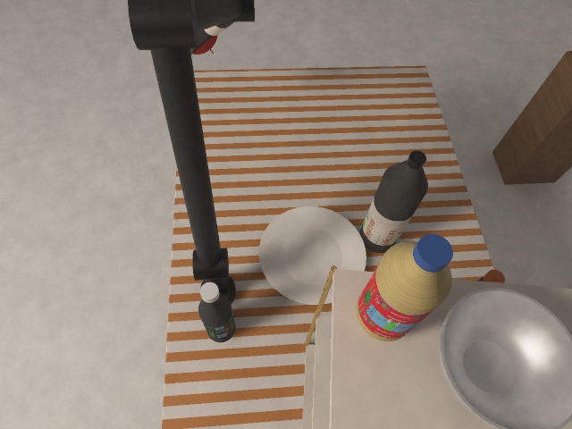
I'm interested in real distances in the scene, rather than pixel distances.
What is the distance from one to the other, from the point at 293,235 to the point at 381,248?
0.669 ft

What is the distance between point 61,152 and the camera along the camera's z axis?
195.8cm

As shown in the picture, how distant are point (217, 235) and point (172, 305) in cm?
28.5

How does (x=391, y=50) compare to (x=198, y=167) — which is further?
(x=391, y=50)

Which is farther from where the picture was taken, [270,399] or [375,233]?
[375,233]

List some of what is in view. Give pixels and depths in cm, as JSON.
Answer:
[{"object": "bowl", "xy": [508, 360], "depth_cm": 49.1}, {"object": "plate", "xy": [308, 252], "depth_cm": 100.4}, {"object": "bottle", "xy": [406, 287], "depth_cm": 38.7}]

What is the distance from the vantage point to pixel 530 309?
48.0 cm

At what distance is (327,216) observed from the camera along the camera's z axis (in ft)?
3.407

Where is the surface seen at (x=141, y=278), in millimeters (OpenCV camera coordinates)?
(-559, 248, 1681)

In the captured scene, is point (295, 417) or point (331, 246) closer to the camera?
point (295, 417)

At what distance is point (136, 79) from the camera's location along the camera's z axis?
219.9 centimetres

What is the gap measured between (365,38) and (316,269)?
6.111 feet

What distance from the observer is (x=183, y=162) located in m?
0.584

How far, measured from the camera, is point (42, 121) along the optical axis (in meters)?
2.042

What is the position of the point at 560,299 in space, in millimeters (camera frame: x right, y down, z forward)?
(339, 105, 534)

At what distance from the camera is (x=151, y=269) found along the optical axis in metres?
1.701

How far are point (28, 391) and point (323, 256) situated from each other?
1.177 meters

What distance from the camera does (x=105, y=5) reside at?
2.473 m
